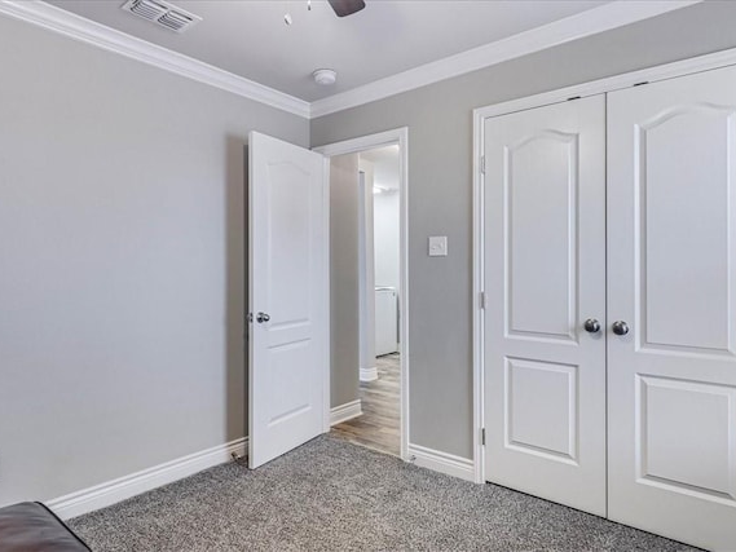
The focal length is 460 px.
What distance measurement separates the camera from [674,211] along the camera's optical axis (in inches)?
81.9

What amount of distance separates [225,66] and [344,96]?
84 cm

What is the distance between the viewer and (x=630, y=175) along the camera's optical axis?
2.18m

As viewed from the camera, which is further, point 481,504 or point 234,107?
point 234,107

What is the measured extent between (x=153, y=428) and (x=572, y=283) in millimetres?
2402

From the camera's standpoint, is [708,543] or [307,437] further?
[307,437]

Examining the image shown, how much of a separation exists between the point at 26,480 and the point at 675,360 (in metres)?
3.00

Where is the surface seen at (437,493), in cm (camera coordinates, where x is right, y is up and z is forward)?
(38, -120, 254)

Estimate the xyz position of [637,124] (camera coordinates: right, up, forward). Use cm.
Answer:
(124, 70, 217)

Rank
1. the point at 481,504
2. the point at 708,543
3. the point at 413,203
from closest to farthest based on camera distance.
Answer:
the point at 708,543 → the point at 481,504 → the point at 413,203

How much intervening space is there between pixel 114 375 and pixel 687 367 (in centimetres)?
276

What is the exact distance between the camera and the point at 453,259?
9.05 ft

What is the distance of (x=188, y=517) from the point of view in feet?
7.35

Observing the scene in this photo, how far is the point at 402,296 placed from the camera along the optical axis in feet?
9.81

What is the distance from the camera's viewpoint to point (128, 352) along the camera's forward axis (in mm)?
2446

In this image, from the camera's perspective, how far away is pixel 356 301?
393 cm

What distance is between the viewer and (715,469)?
2000 millimetres

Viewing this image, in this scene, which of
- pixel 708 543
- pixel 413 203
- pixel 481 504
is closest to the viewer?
pixel 708 543

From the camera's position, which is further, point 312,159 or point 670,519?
point 312,159

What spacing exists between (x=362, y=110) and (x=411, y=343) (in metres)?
1.63

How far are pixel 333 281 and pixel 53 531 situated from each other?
8.16ft

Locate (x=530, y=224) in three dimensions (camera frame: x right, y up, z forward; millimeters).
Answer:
(864, 275, 2473)

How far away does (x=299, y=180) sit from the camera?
3.16 m
